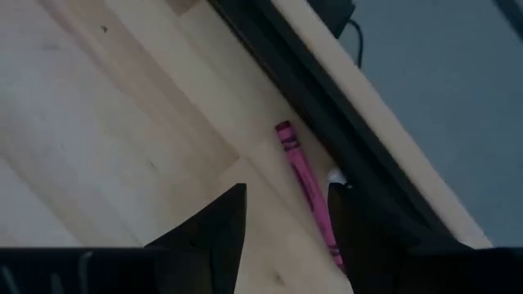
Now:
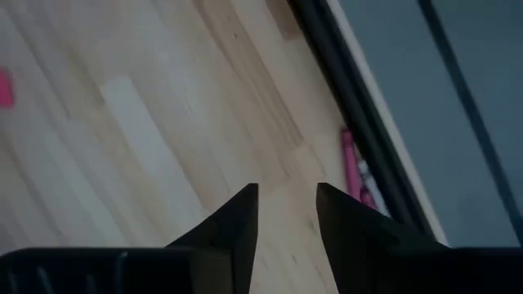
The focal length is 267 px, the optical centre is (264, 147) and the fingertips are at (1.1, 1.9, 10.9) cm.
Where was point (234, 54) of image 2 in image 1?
[109, 53]
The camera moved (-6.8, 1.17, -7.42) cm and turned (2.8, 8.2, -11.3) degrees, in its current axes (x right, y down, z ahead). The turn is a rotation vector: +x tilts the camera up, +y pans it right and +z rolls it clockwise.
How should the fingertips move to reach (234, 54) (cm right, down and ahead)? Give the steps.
Same point in image 1: (109, 53)
Lens distortion: small
Corrected for the turn = (109, 53) rotated by (-2.8, -8.2, 11.3) degrees = (80, 25)
Disparity in x = 80 − 234 = -154 px
Pixels from centre = 80 − 264 = -184 px
Depth = (focal length × move right − pixels from centre × move ahead) / disparity = (267 × (-6.8) − (-184) × (-7.42)) / (-154) = (-1815.6 − 1365.28) / (-154) = -3180.88 / (-154) = 20.7 cm
Right of the camera = (x − centre x) × depth / focal length = (234 − 264) × 20.7 / 267 = -2.3 cm
Down from the camera = (y − centre y) × depth / focal length = (54 − 147) × 20.7 / 267 = -7.2 cm
Offset = (right, down, depth) − fingertips = (-2.3, -7.2, 20.7) − (1.1, 1.9, 10.9) = (-3.4, -9.1, 9.8) cm
Is that point where the fingertips would close? no
